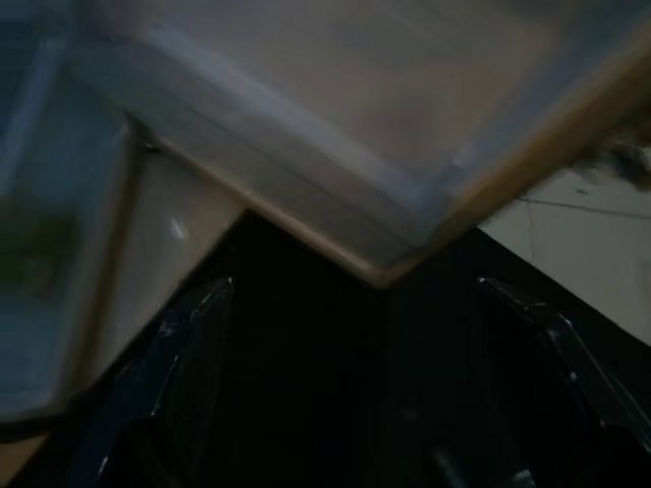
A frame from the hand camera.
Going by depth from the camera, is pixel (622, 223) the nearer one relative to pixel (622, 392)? Nope.
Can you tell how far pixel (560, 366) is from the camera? 7 cm.
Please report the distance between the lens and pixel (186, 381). 8 cm.
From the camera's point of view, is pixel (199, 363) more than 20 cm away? Nope.
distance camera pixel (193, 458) 8 cm.
